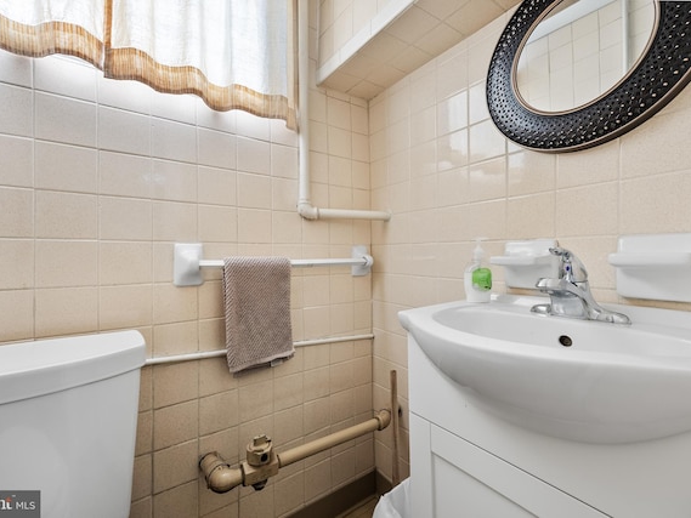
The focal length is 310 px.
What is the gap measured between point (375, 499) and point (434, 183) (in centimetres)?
122

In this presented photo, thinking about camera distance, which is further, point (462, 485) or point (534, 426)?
point (462, 485)

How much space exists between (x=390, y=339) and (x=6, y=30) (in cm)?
134

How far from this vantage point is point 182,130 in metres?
0.92

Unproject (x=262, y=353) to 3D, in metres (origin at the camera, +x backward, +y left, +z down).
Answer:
(-0.98, 0.26, 0.30)

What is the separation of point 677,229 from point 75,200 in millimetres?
1321

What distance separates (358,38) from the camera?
97cm

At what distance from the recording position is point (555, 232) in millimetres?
758

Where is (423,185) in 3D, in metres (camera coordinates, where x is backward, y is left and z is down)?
(-1.08, -0.27, -0.26)

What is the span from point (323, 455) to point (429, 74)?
140 cm

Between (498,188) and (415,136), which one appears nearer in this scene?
(498,188)

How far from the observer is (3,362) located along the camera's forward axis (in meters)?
0.59

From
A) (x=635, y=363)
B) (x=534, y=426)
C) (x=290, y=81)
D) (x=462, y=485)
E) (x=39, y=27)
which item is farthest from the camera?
(x=290, y=81)

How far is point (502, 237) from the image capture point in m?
0.86

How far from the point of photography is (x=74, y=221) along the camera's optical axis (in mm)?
781

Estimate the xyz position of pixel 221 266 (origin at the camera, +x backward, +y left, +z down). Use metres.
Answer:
(-0.92, 0.36, 0.02)

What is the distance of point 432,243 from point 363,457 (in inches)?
35.1

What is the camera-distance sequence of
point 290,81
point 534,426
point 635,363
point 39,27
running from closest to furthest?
point 635,363
point 534,426
point 39,27
point 290,81

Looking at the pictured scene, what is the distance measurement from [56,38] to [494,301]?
1.25 meters

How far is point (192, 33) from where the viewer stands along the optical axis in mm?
895

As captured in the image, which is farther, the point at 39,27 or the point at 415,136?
the point at 415,136

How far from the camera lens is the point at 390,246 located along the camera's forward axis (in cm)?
121

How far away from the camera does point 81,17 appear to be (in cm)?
76
